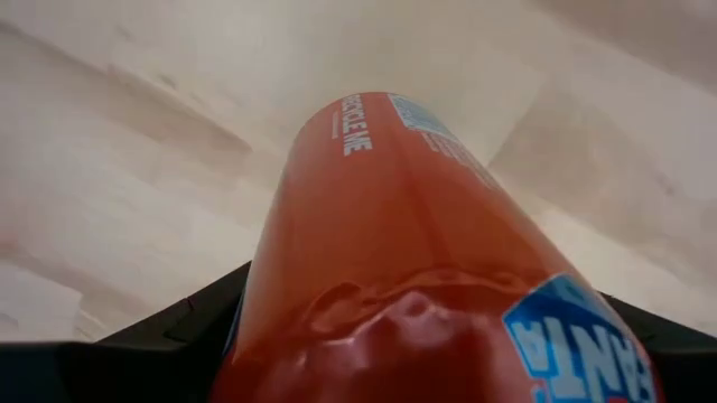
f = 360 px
By how much does the camera's distance to the surface at [687, 309] exceed its distance to the surface at [559, 115]? Round it.

The depth of the surface at [687, 309] exceeds that of the surface at [559, 115] by 4 cm.

The surface at [99, 347] or the surface at [301, 86]: which one is nearer the camera?

Of the two, the surface at [99, 347] and the surface at [301, 86], the one nearest the camera is the surface at [99, 347].

depth from camera for the surface at [388, 71]
Round it.

The range from the camera to the surface at [388, 71] is 16 cm.

What's the depth to the surface at [472, 82]? Round it.

From the lens, the surface at [472, 82] is about 16 cm away.

distance the surface at [392, 16] and the surface at [472, 82]
Round it.

From the surface at [392, 16] to the surface at [472, 82] it is 4 cm.

